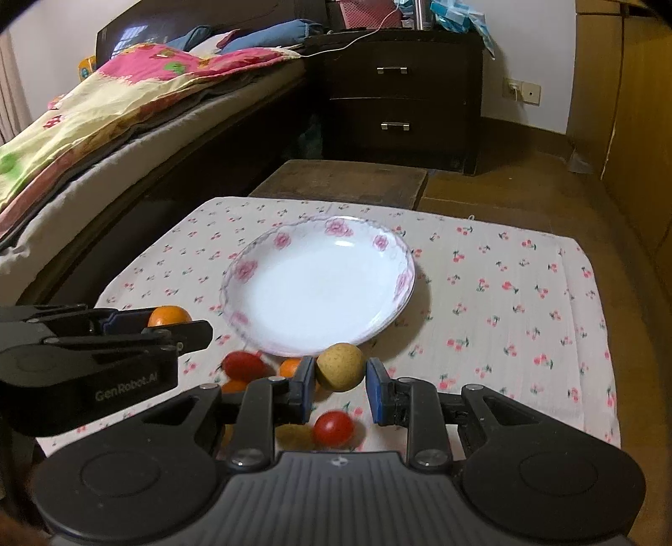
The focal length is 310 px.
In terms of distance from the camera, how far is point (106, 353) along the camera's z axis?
0.099 metres

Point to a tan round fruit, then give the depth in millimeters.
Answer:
[340,366], 135 millimeters

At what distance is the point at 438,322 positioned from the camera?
10.76 inches

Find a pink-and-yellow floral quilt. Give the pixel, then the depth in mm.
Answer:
(126,100), 411 mm

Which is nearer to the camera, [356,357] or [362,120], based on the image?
[356,357]

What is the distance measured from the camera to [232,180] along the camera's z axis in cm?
65.2

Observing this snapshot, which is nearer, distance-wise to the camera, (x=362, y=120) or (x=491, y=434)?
(x=491, y=434)

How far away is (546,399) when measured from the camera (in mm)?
200

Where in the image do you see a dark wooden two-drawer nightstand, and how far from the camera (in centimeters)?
(403,96), 83.2 centimeters

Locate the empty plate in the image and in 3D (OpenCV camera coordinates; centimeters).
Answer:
[248, 269], at (-9.6, -2.4, 32.4)

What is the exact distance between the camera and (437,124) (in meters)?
0.869

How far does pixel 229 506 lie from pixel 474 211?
3.049ft

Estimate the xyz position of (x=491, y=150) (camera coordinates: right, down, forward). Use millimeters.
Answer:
(635, -592, 1096)

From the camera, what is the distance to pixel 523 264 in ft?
0.990

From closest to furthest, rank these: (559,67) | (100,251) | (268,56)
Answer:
(100,251) < (268,56) < (559,67)

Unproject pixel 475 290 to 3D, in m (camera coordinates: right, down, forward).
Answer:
(0.136, -0.002, 0.291)

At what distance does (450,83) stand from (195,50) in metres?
0.996

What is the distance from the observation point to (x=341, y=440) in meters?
0.197

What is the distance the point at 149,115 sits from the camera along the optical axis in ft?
1.368

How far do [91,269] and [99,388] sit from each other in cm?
38.6

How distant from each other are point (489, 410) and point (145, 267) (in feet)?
1.458
